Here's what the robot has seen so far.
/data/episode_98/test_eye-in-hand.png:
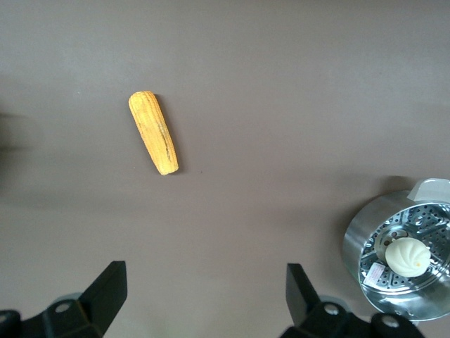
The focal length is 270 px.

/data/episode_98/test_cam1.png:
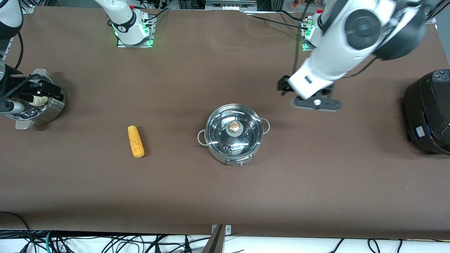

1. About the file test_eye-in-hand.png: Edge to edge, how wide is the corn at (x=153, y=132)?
4.9cm
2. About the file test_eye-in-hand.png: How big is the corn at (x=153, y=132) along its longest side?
15.4cm
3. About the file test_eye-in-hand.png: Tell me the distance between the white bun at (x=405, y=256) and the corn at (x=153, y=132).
52.3cm
